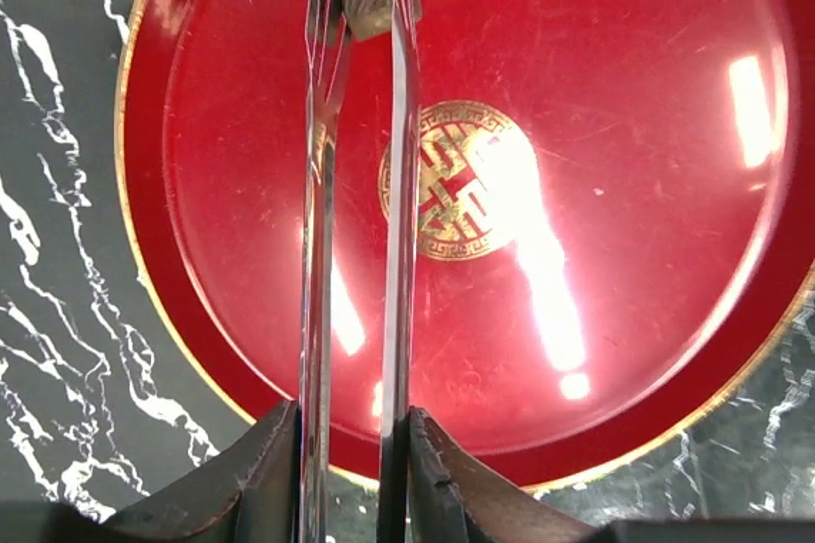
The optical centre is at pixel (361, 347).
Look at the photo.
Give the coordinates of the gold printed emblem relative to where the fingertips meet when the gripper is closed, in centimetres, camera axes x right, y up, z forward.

(4.5, 11.6, 9.5)

